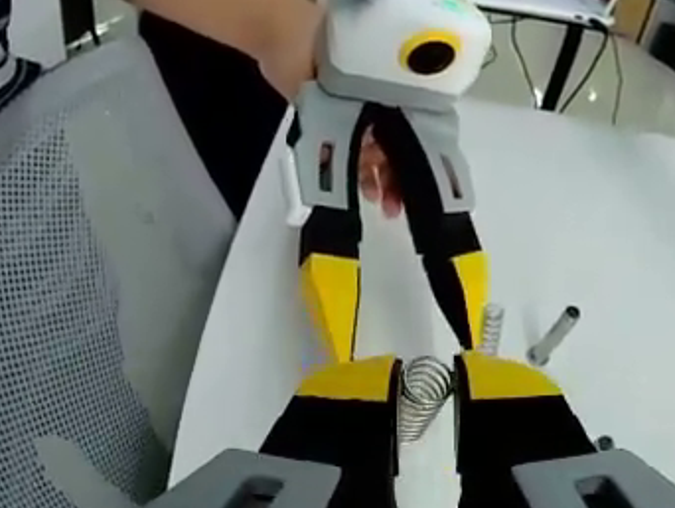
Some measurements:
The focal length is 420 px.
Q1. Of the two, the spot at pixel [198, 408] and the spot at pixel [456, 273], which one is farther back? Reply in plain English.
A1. Of the spot at pixel [198, 408] and the spot at pixel [456, 273], the one with the larger depth is the spot at pixel [198, 408].

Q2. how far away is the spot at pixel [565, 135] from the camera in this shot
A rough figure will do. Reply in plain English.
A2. Measured from the camera, the spot at pixel [565, 135] is 48 centimeters away.

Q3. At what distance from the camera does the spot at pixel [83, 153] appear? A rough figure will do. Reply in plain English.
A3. The distance from the camera to the spot at pixel [83, 153] is 21 centimeters.

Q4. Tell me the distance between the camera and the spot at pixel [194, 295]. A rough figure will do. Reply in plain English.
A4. The distance between the lens and the spot at pixel [194, 295] is 30 centimeters.

